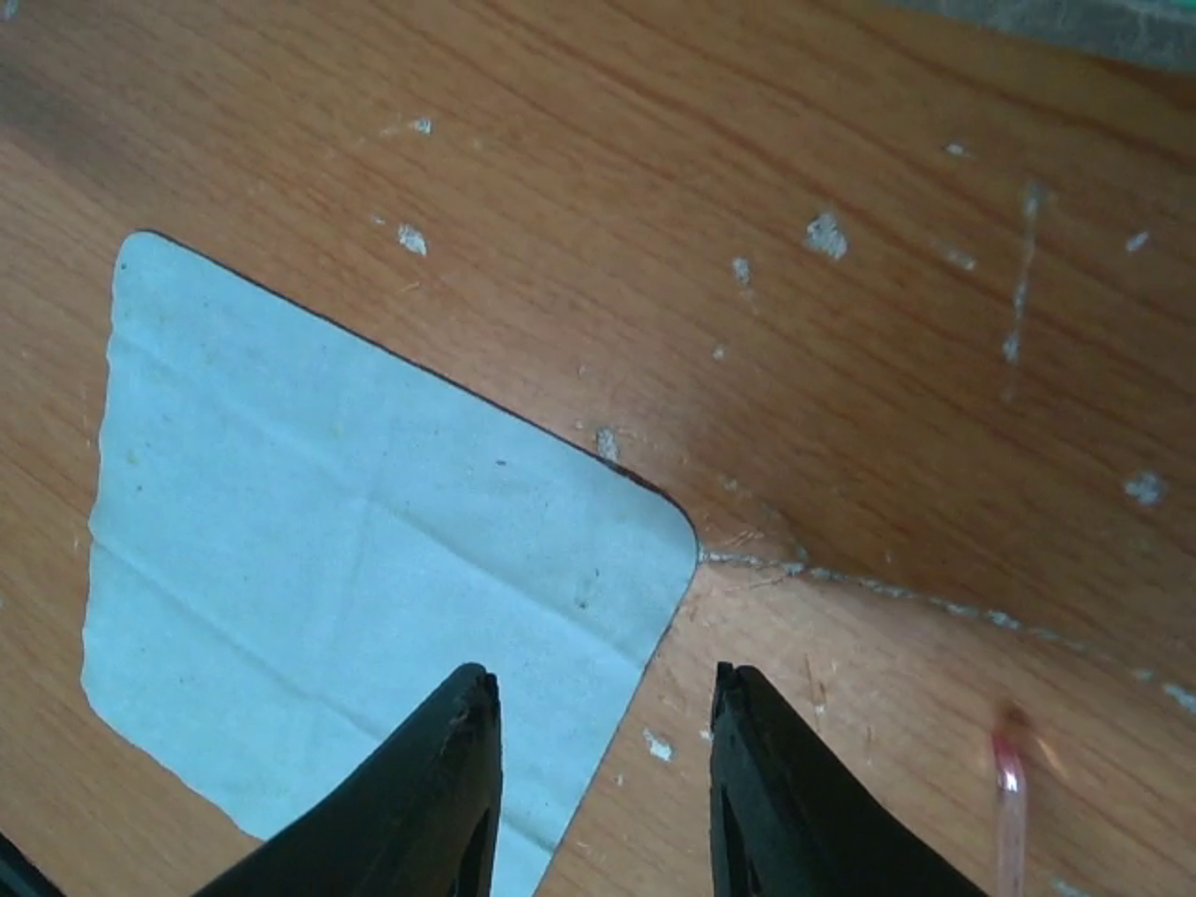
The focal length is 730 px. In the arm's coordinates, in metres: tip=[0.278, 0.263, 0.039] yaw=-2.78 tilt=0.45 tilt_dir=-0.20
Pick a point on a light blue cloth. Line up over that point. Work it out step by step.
Light blue cloth: pixel (326, 527)
Where the gripper would land: (677, 598)
Error right in the picture ~ -0.075 m
Error up in the picture ~ 0.004 m
Picture right, in the arm's axes = (cos(yaw), sin(yaw)) = (cos(-2.78), sin(-2.78)) = (-0.935, -0.354)
Picture up, in the arm's axes = (-sin(yaw), cos(yaw)) = (0.354, -0.935)
Move = error right * picture right + error up * picture up = -0.075 * (-0.935, -0.354) + 0.004 * (0.354, -0.935) = (0.072, 0.023) m
Goal = tip + move = (0.278, 0.263) + (0.072, 0.023) = (0.350, 0.286) m
Length of the move = sqrt(0.072**2 + 0.023**2) = 0.076 m
Lined up before moving (within 0.02 m)? 0.076 >= 0.02, so no
